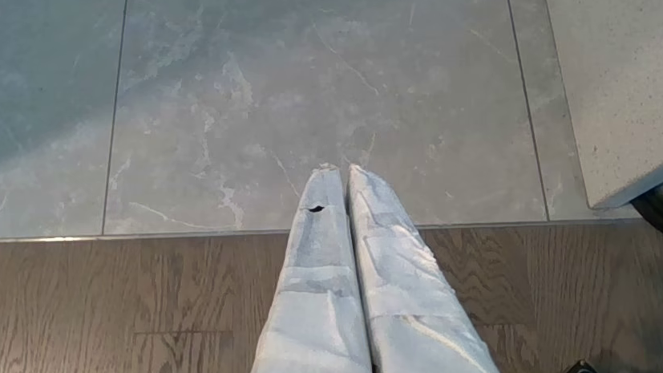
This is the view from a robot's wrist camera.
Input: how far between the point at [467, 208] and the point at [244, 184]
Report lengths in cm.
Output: about 31.0 cm
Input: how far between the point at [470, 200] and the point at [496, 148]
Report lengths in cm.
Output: about 9.0 cm
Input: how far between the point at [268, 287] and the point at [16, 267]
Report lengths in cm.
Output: about 34.2 cm
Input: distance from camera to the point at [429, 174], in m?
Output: about 0.744 m
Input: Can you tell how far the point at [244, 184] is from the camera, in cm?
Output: about 72.7 cm
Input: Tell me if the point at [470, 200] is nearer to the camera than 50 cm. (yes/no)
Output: no
